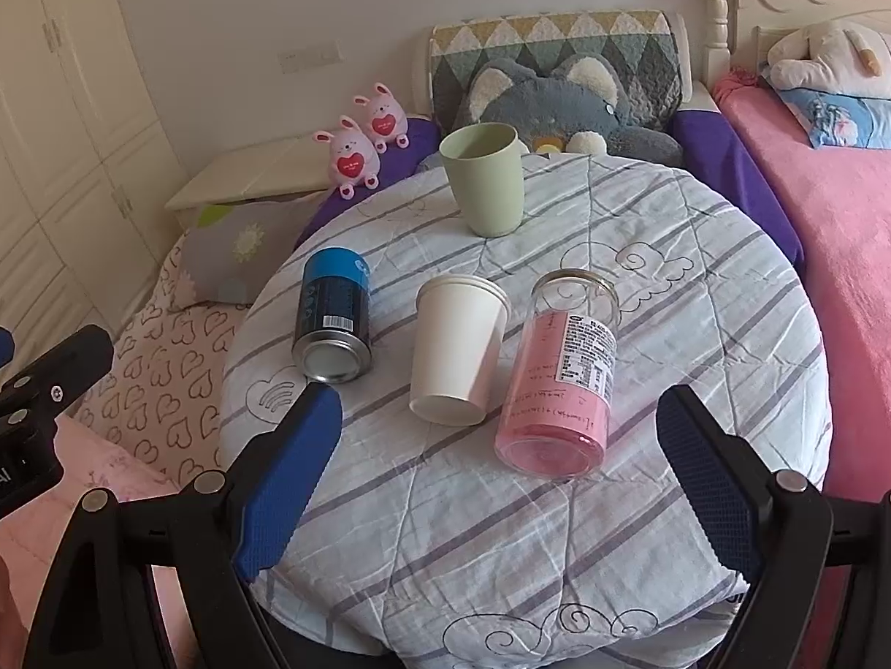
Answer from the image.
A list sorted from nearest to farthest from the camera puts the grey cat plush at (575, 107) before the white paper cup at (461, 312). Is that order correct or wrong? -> Wrong.
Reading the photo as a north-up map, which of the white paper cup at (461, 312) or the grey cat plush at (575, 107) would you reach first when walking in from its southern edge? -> The white paper cup.
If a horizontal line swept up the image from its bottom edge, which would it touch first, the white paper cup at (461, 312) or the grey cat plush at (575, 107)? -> The white paper cup.
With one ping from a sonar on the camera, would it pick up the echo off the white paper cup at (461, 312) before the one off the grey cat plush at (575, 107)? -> Yes.
